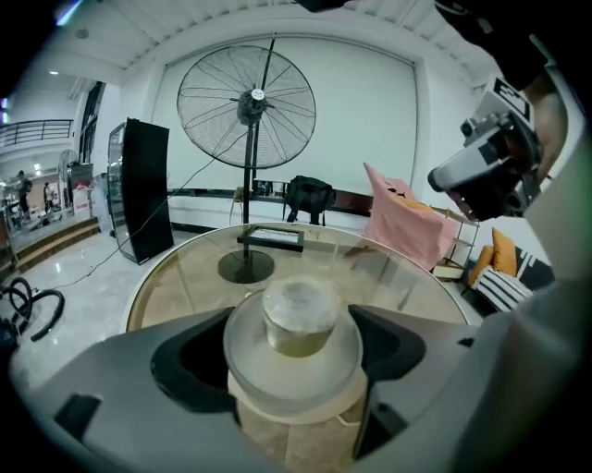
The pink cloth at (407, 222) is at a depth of 28.5 inches.
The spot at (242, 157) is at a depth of 26.6 inches.
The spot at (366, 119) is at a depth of 45.1 inches.
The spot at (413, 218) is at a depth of 26.5 inches.
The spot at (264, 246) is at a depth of 12.7 inches.
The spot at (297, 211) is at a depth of 51.1 inches.
